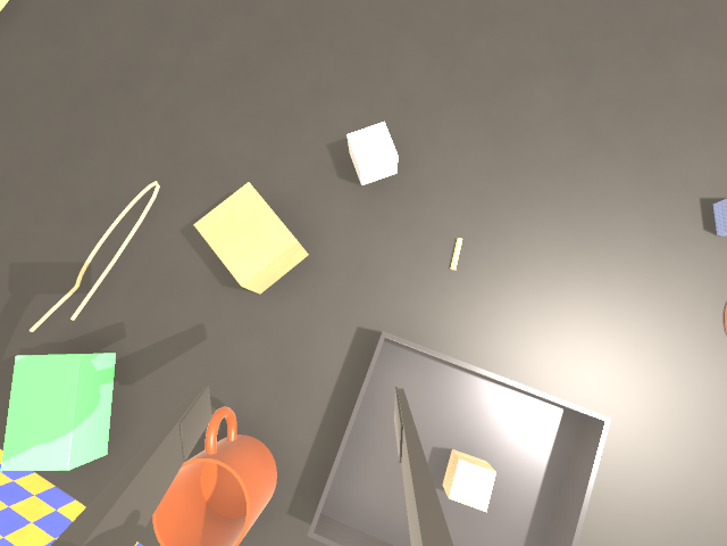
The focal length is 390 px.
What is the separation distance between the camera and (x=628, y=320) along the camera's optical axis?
437 millimetres

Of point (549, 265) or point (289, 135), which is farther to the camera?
point (289, 135)

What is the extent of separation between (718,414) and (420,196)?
0.397 meters

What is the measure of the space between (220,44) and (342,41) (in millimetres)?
163

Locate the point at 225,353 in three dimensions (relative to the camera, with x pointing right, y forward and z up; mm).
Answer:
(-159, 449, -92)

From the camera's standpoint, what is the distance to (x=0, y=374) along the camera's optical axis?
1.494 ft

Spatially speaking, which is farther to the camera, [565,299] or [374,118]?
[374,118]

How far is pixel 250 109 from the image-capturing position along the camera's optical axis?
502 mm

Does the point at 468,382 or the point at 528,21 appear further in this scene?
the point at 528,21

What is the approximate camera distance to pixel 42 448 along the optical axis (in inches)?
15.12

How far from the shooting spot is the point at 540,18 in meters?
0.508

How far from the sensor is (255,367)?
17.51 inches

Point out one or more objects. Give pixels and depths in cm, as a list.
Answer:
- tray (475,424): 42.2 cm
- mug (215,493): 41.9 cm
- cube (373,152): 43.6 cm
- box (250,240): 40.2 cm

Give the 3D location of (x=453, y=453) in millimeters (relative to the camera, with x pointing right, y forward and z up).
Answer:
(94, 406, -187)

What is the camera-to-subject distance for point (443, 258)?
45.8cm

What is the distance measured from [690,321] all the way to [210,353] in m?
0.541

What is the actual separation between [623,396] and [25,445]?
24.30 inches

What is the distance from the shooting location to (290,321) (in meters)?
0.452
